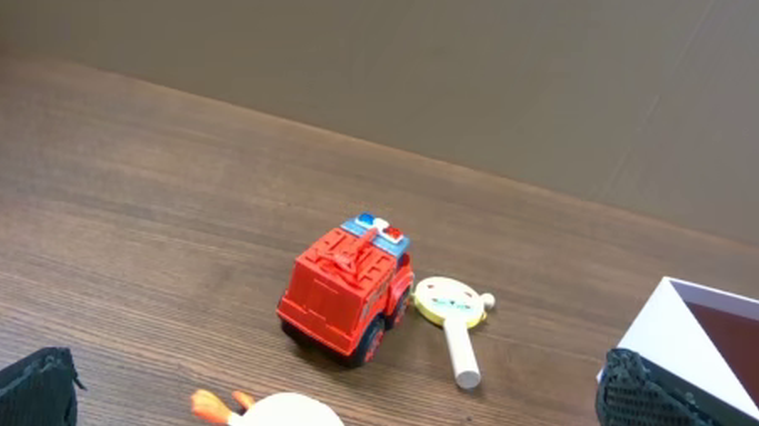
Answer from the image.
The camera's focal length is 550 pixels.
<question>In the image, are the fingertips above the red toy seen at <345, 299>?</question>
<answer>No.</answer>
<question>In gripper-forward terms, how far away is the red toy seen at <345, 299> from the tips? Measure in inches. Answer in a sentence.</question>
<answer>Projected onto the approach axis, the distance from the fingertips to the red toy seen at <345, 299> comes to 6.6 in.</answer>
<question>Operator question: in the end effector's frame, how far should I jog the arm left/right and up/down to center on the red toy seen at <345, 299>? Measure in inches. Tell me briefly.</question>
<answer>Move the gripper 0.1 in right and 4.6 in down.</answer>
